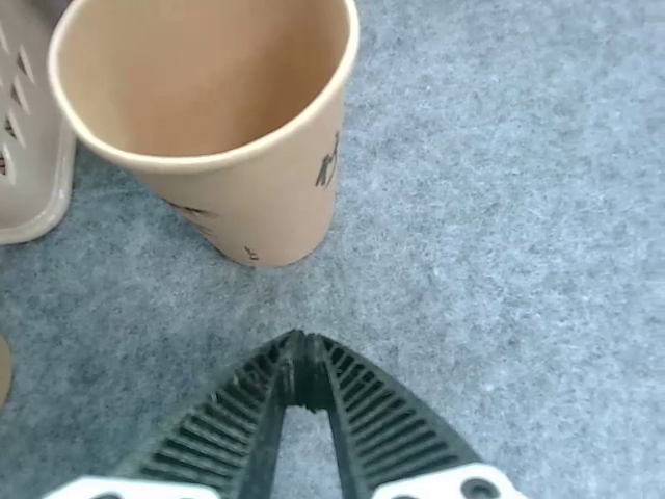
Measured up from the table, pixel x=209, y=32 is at 6.6 cm.
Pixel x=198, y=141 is 3.1 cm above the table.
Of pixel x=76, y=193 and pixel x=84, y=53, pixel x=76, y=193 is lower.
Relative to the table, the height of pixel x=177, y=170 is 8.7 cm.
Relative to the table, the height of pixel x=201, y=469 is 8.0 cm.
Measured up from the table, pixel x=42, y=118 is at 1.7 cm.
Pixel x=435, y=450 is 7.4 cm above the table.
